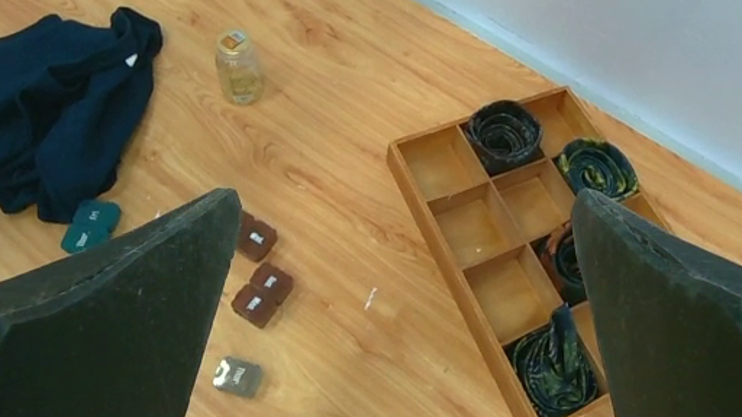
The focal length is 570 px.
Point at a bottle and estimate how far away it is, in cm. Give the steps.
Position in the image: (235, 58)
Opposite edges: (219, 72), (258, 62)
Size in pixels = √((258 - 219)² + (72 - 62)²) = 40 px
True size ≈ 4.8 cm
Distance from the camera = focal length × true size / size in pixels = 570 × 4.8 / 40 = 68.4 cm
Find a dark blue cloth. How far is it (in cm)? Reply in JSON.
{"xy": [58, 91], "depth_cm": 61.0}
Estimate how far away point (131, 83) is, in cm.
67.8
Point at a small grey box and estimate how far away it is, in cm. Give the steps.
Position in the image: (238, 377)
Opposite edges: (216, 369), (259, 383)
Size in pixels = √((259 - 216)² + (383 - 369)²) = 45 px
True size ≈ 4.2 cm
Distance from the camera = focal length × true size / size in pixels = 570 × 4.2 / 45 = 53.2 cm
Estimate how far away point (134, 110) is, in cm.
67.1
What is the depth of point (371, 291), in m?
0.611
